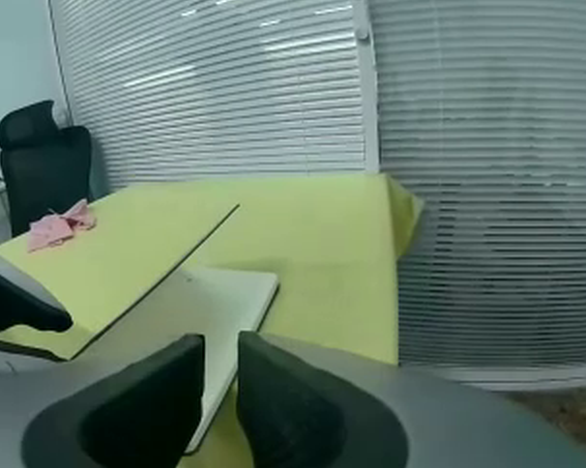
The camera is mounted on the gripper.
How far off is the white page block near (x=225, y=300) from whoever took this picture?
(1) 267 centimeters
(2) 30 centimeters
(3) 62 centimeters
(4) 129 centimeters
2
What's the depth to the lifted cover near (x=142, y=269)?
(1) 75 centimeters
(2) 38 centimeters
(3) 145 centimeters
2
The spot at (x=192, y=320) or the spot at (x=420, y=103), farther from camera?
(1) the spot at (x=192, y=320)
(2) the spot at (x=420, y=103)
2
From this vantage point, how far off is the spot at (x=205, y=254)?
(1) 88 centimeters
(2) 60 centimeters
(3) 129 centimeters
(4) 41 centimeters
4
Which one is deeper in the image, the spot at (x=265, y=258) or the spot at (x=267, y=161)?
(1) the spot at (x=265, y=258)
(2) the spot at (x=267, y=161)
2
